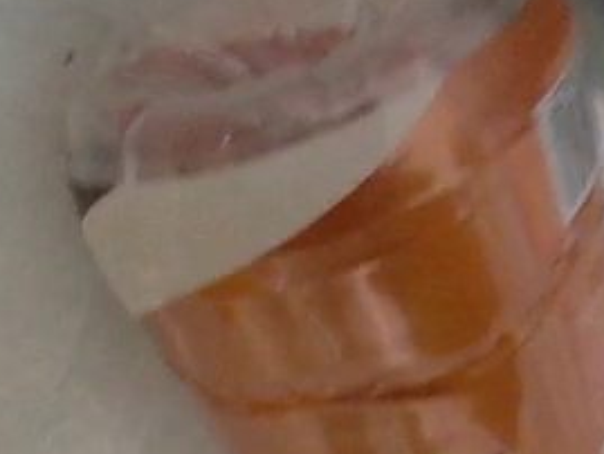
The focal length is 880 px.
**For this photo, is pixel 459,315 or pixel 81,340 closer to the camera?**
Pixel 459,315, I think.

**I'm checking: pixel 389,349 further than 100 mm from the camera? True or false?**
False

**Give the depth of pixel 528,430 relative to the camera. [mm]**
Looks like 94 mm.

**Camera-to-pixel 245,270 range, in mm?**
About 80 mm from the camera.

**What depth would a depth sensor at the camera report for pixel 551,46, in mm?**
About 84 mm.

**How far off is pixel 584,336 from whoever took this picture, in mm?**
Around 94 mm.

**How far is it from pixel 245,270 over to pixel 584,336, in mm?**
~39 mm

